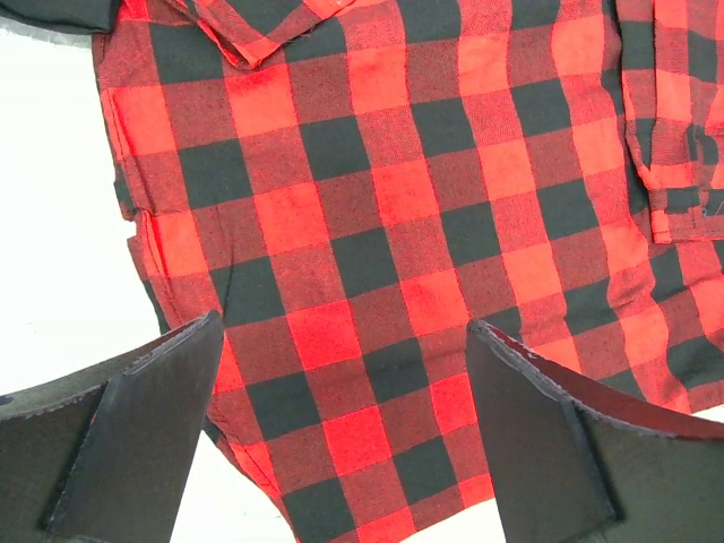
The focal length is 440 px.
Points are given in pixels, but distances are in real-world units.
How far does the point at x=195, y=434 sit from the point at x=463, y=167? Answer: around 25.7 centimetres
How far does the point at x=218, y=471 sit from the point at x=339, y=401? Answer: around 9.0 centimetres
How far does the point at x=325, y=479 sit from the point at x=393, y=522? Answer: around 5.9 centimetres
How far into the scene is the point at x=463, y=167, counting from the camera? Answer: around 31.7 centimetres
